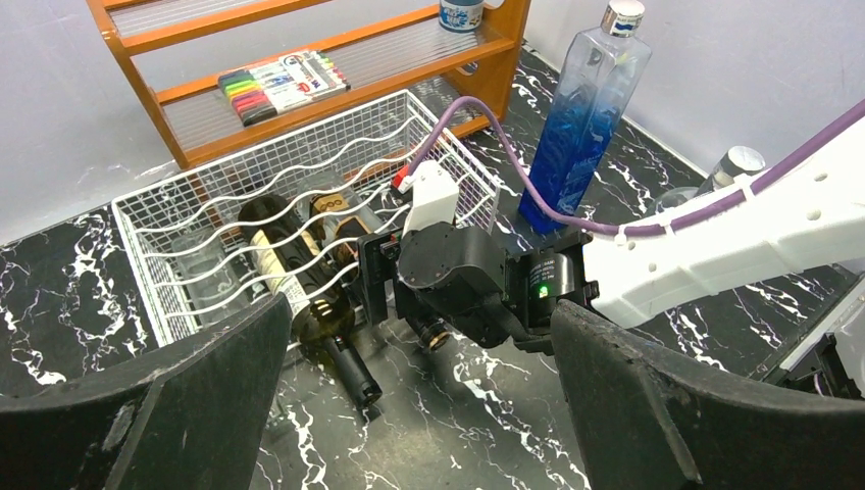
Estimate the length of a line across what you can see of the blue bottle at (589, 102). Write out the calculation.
Actual size ≈ 7.5 cm
Edge pixels: (557, 87), (620, 117)
Size in pixels = √((620 − 557)² + (117 − 87)²) = 70 px
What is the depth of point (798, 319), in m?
0.57
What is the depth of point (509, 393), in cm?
50.9
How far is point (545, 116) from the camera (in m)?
0.79
